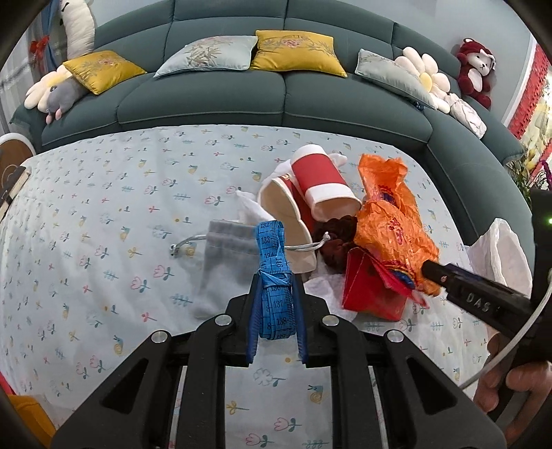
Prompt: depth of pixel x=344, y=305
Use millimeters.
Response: Pixel x=344, y=305 sits about 169 mm away.

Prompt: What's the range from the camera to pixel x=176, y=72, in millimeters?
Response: Somewhere near 668 mm.

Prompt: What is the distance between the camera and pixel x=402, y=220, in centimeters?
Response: It's roughly 19.0 cm from the lens.

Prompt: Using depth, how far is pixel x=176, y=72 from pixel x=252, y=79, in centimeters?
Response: Approximately 35.5 cm.

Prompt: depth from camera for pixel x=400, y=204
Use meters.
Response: Estimated at 0.227 m.

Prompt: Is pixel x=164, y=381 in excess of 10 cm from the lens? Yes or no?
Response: no

